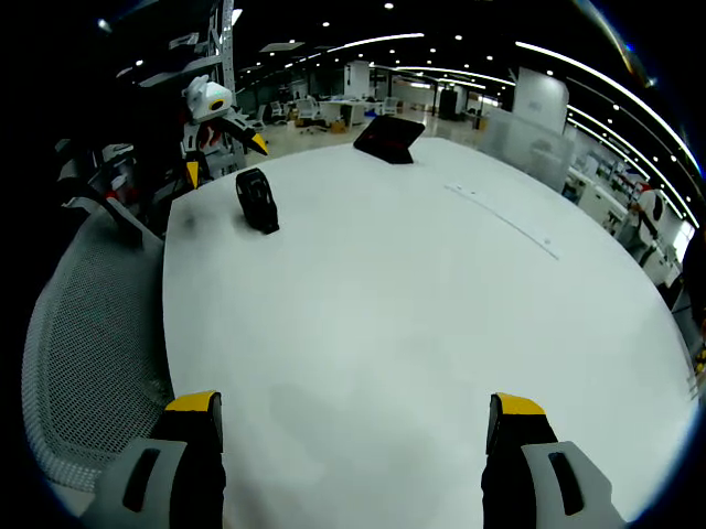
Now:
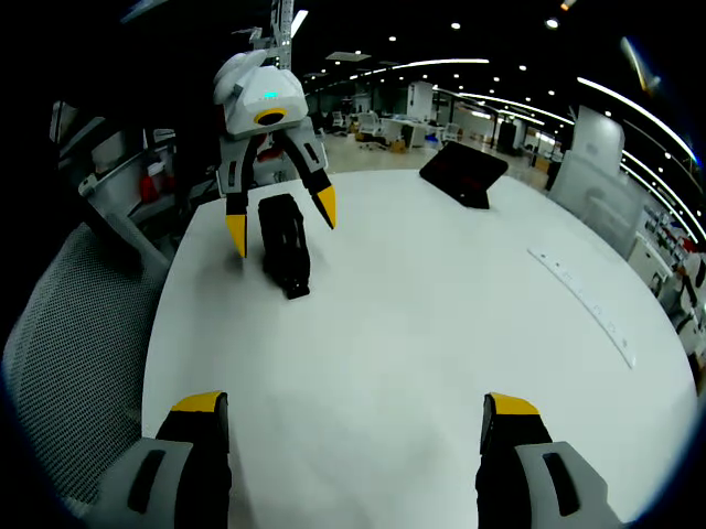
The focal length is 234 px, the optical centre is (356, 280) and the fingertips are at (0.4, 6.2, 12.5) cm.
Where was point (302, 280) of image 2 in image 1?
[273, 221]
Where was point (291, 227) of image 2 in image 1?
[262, 186]
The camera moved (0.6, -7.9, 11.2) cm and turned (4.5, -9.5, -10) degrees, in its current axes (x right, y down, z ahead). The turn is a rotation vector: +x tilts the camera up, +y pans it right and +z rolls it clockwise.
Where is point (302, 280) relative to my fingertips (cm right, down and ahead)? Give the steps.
Match in image 1: (273, 221)
Lens distortion: too large to triangulate
Depth ≈ 24.8 cm
Right of the camera = (x - centre x) × depth / focal length = (302 - 356) × 24.8 / 234 = -5.7 cm
Down from the camera = (y - centre y) × depth / focal length = (280 - 280) × 24.8 / 234 = 0.0 cm
Offset = (right, down, depth) - fingertips = (-5.7, 0.0, 24.8) - (0.4, 6.2, 12.5) = (-6.1, -6.2, 12.3) cm
Is that point where the fingertips would close? no
